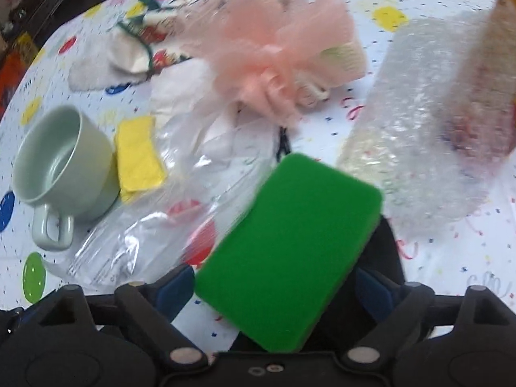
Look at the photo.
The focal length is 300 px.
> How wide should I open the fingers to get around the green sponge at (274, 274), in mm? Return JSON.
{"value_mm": 61}
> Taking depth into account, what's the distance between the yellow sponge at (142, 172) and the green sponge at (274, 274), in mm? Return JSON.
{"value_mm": 142}
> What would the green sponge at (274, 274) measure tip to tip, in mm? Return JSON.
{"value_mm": 97}
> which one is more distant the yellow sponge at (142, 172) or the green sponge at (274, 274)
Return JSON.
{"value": "yellow sponge"}
